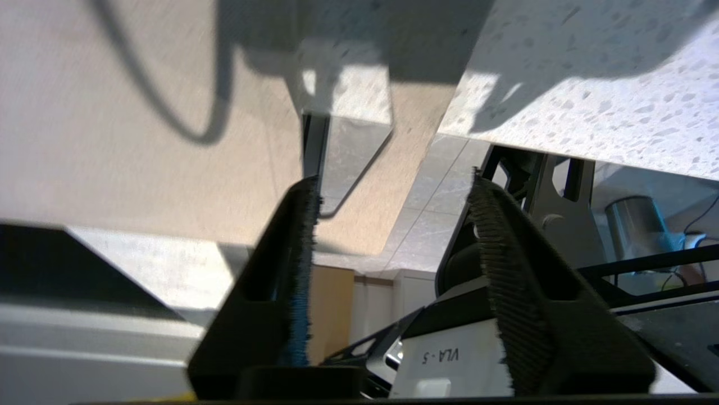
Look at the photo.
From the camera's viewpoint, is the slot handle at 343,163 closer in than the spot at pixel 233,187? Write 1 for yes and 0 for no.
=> 1
